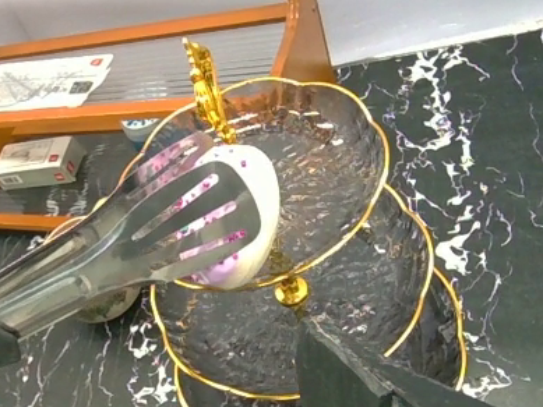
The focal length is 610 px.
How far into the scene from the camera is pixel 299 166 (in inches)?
14.12

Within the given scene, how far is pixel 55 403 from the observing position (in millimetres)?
566

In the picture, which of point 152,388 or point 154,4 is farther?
point 154,4

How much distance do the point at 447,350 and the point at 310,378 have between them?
39.3cm

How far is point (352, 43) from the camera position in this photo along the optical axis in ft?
2.562

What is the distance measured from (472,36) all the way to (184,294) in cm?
49.0

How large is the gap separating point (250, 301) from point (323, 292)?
52 mm

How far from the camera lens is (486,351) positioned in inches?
19.99

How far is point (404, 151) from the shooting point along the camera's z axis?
669mm

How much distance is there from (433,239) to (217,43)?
28.0cm

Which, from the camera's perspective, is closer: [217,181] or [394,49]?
[217,181]

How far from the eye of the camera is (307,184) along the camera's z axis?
0.350 m

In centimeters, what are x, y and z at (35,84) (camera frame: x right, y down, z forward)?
(-26.4, -13.6, 65.9)

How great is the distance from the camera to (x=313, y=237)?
32.3 cm

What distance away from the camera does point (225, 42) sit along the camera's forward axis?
61.8cm

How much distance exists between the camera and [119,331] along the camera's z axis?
1.985ft

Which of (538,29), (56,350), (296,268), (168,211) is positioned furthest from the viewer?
(538,29)

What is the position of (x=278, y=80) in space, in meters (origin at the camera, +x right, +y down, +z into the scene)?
(0.002, -0.074, 0.382)

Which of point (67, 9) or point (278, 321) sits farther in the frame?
point (67, 9)

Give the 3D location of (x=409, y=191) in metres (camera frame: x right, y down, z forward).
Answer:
(0.131, -0.010, 0.633)

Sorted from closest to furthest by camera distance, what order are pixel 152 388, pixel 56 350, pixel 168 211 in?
pixel 168 211
pixel 152 388
pixel 56 350

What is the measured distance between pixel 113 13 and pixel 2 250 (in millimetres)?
333

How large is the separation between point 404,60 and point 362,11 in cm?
7.5
